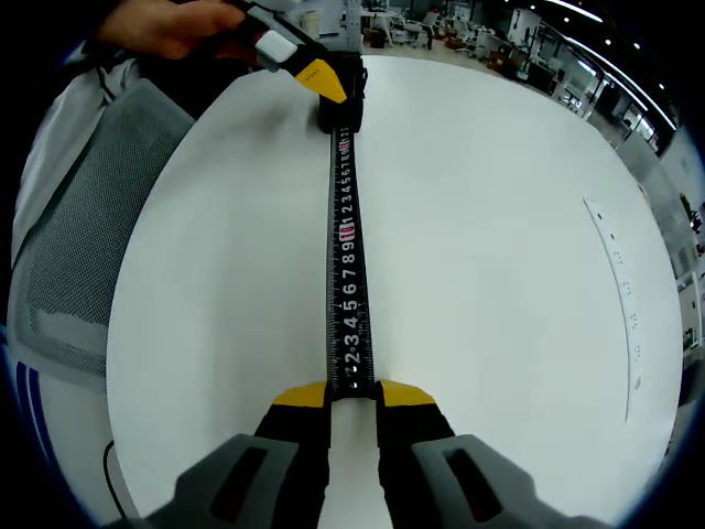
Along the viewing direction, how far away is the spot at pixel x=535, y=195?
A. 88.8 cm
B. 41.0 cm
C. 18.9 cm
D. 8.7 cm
C.
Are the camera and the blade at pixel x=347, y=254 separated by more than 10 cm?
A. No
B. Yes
B.
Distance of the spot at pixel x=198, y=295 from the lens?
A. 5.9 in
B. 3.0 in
A.
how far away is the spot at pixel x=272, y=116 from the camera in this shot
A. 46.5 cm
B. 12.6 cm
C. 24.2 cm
C.
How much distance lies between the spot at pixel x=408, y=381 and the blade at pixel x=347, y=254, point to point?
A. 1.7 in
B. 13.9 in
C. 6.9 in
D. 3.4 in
D.
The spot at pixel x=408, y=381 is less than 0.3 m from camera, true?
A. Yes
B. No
A.
